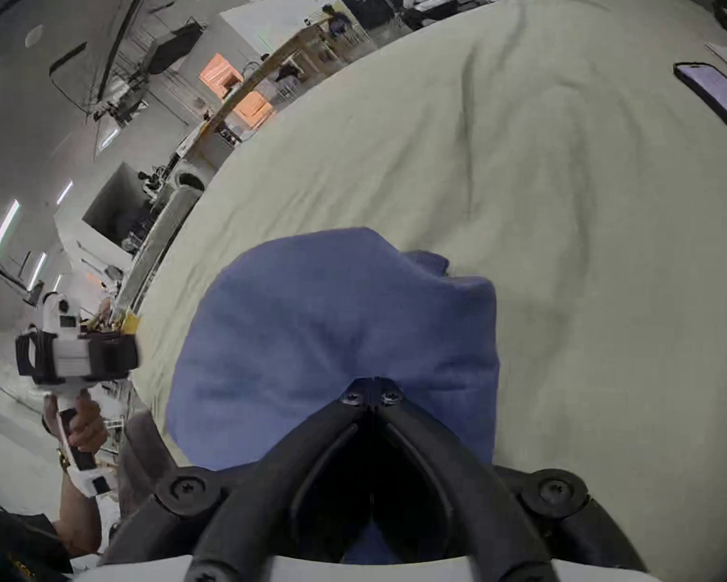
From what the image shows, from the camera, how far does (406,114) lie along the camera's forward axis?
25.9 cm

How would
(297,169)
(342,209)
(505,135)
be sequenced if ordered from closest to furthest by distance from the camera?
(505,135) → (342,209) → (297,169)

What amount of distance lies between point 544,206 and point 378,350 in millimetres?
122

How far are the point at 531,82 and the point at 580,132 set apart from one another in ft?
0.328

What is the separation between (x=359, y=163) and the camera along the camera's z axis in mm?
262

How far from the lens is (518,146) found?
15.0cm

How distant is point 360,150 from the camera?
0.903 ft

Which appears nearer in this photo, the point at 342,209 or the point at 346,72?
the point at 342,209

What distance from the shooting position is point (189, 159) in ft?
6.881

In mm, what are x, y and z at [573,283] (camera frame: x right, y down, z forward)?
(100, -2, 101)

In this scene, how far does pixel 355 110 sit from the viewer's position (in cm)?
36.2

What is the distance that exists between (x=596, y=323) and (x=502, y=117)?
180 mm

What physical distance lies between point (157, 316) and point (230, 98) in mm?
1858

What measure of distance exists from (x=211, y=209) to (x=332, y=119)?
483 mm

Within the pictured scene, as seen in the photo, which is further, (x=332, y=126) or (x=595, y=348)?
(x=332, y=126)

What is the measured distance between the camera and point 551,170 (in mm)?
128

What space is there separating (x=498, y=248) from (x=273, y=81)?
6998 mm

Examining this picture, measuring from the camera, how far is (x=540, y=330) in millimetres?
105

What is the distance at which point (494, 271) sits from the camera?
13.0 cm

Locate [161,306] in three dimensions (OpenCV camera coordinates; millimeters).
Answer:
(-496, 48, 536)

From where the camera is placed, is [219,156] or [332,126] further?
[219,156]

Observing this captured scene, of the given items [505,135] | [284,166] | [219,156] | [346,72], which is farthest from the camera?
[219,156]

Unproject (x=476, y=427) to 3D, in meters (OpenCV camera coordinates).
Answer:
(0.045, 0.056, 0.092)
